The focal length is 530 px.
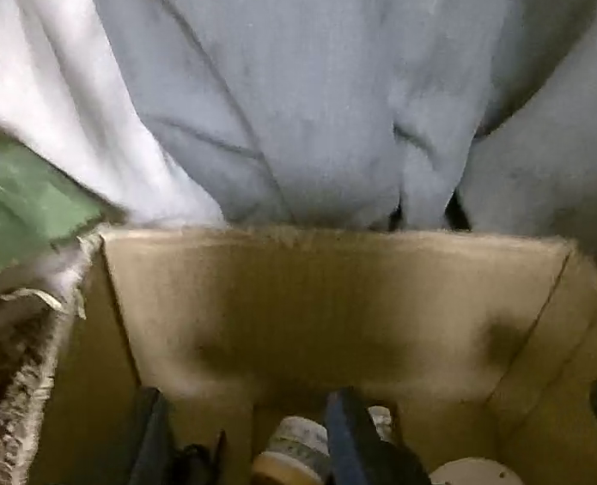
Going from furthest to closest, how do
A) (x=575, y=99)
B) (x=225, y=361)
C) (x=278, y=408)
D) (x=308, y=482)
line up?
(x=278, y=408) → (x=225, y=361) → (x=308, y=482) → (x=575, y=99)

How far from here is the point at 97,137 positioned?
0.275 m

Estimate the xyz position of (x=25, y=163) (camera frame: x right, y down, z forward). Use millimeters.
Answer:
(-132, -40, 232)

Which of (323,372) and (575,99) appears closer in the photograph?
(575,99)

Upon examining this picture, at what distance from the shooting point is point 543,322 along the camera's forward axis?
259 mm

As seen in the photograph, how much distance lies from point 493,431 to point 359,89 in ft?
0.732

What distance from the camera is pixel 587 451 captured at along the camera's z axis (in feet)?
0.687

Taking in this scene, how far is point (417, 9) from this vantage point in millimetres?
213

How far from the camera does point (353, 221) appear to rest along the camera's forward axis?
297 millimetres

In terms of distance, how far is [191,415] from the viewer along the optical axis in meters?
0.300

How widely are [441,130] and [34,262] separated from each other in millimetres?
269

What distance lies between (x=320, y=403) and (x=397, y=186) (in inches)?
5.35

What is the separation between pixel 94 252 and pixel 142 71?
0.135 metres

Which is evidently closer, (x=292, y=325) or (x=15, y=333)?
(x=292, y=325)

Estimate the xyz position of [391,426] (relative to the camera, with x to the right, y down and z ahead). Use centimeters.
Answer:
(5.8, 11.1, 30.4)

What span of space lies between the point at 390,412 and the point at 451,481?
7.2 centimetres

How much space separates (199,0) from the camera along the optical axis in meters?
0.204

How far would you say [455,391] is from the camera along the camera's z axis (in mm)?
308

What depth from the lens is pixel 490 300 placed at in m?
0.253

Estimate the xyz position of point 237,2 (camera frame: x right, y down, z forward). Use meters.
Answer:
(-0.023, -0.098, 0.198)

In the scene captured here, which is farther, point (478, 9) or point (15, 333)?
point (15, 333)

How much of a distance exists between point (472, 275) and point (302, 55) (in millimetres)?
127

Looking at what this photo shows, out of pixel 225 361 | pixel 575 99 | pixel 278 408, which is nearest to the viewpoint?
pixel 575 99
